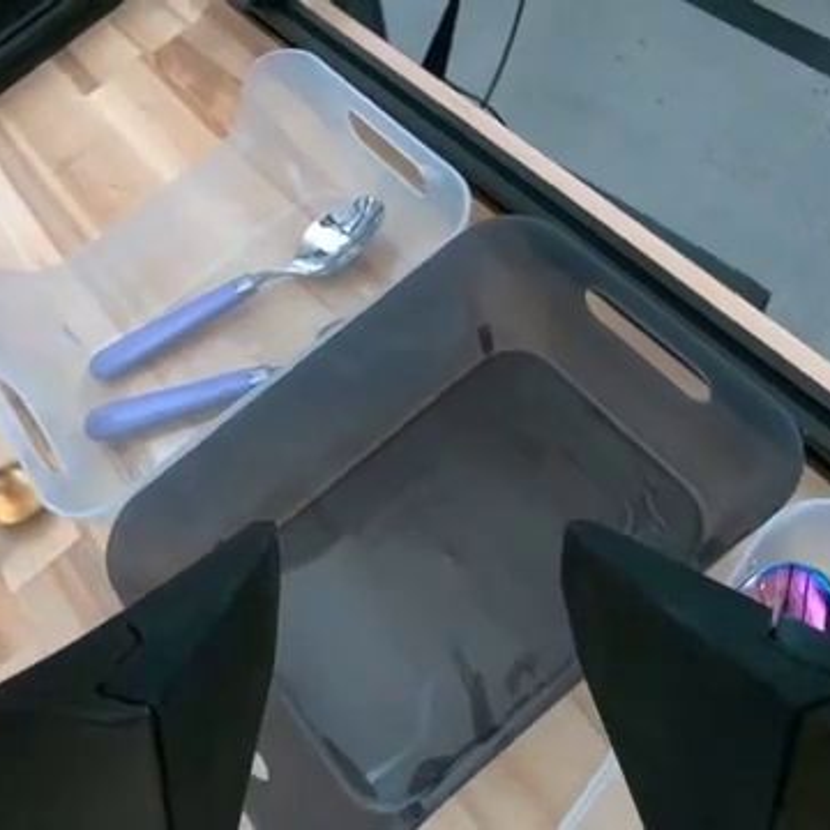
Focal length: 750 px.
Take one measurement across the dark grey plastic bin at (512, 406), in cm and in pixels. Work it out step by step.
Physical span ≈ 15.5 cm
Edge pixels: (297, 362), (574, 680)
Apparent span = √((574 - 297)² + (680 - 362)²) = 422 px
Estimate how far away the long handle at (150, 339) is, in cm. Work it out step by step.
Physical span ≈ 9.7 cm
Edge pixels: (91, 372), (259, 281)
Apparent span = √((259 - 91)² + (372 - 281)²) = 191 px
Distance = focal length × physical span / apparent span = 750 × 9.7 / 191 = 38.1 cm
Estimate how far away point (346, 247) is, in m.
0.359
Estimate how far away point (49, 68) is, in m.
0.492
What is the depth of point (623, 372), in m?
0.286
